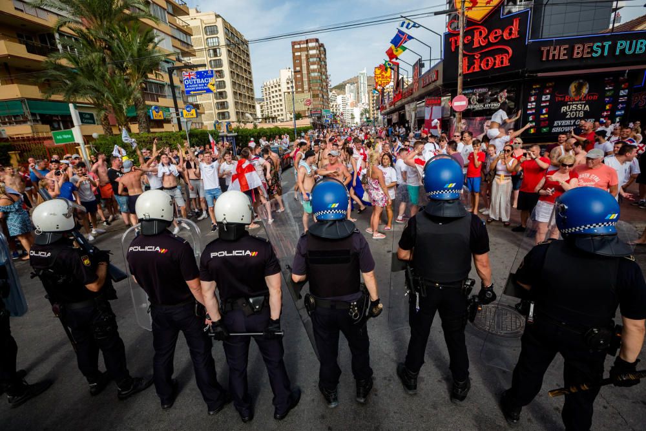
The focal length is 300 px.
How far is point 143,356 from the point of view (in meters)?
3.60

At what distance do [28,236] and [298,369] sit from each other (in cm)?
727

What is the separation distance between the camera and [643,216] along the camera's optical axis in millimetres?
6750

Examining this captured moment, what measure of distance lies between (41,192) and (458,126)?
1453 cm

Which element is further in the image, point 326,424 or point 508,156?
point 508,156

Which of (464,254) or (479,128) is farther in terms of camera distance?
(479,128)

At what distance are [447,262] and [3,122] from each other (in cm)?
3328

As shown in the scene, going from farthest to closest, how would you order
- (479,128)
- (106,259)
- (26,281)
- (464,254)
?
1. (479,128)
2. (26,281)
3. (106,259)
4. (464,254)

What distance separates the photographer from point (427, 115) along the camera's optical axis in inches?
696

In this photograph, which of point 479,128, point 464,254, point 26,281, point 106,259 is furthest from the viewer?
point 479,128

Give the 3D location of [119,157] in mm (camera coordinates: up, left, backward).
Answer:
(1720, 6097, -9070)

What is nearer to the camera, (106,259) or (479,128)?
(106,259)

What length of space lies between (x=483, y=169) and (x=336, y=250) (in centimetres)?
752

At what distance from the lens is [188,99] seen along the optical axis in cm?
5522

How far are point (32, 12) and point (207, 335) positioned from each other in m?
33.1

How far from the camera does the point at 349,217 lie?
7902 mm

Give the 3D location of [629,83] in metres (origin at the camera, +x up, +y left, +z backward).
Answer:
(5.71, -13.21, -13.07)

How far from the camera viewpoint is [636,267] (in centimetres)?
181

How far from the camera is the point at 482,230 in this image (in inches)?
95.4

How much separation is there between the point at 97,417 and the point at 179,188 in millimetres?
6415

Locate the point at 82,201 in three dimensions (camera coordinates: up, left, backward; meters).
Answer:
(0.37, 6.34, -7.98)

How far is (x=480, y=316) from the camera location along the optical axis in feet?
12.5

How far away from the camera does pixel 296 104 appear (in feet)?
202
